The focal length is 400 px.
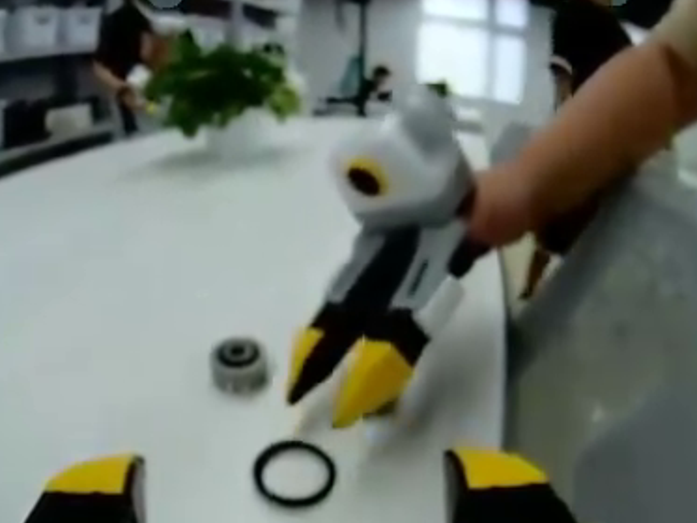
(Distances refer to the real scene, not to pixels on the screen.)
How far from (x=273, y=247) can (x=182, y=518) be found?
1.117 ft

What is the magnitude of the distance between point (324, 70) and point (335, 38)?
18.13 inches

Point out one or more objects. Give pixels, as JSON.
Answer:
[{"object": "ring", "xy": [292, 473]}]

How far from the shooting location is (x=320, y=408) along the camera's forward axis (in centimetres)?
25.1

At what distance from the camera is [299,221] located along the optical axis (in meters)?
0.547

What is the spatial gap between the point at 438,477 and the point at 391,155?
7.39 inches

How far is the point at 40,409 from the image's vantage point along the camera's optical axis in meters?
0.200

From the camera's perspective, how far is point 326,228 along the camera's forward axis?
53.1cm

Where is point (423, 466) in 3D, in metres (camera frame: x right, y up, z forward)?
(0.049, -0.121, 0.215)

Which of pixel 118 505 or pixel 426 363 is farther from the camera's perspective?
pixel 426 363

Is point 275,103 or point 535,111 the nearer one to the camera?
point 275,103

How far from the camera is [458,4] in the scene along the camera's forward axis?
4152 mm

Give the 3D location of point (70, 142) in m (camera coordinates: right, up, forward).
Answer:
(-1.861, 0.844, 2.141)

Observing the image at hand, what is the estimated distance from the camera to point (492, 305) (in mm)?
389

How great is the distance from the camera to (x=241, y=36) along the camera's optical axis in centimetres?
315.5

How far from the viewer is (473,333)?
13.51 inches

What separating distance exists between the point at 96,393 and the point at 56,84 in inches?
112.58
